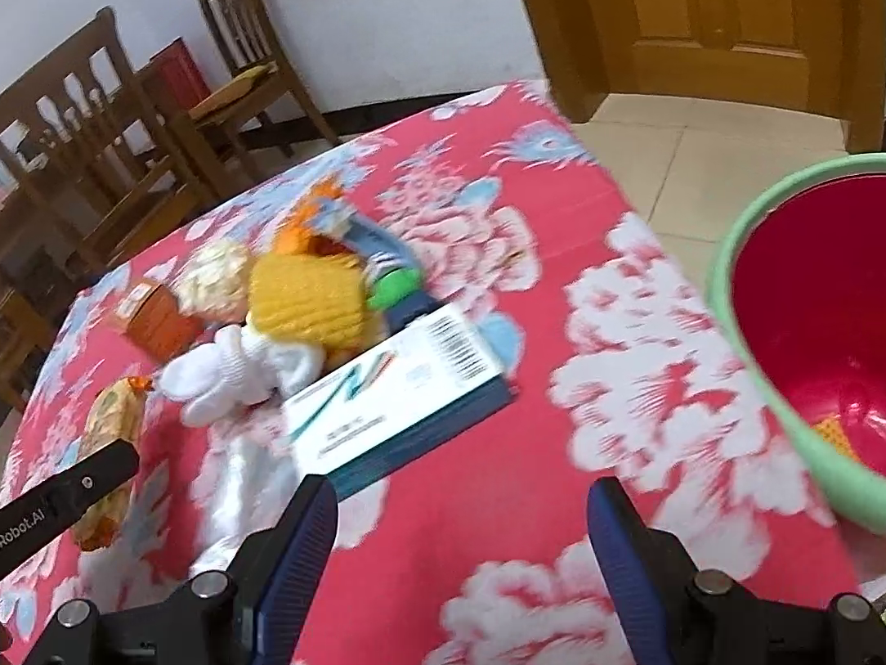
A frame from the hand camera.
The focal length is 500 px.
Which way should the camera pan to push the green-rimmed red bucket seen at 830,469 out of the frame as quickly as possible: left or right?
Left.

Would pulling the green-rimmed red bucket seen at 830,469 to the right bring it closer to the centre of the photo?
No.

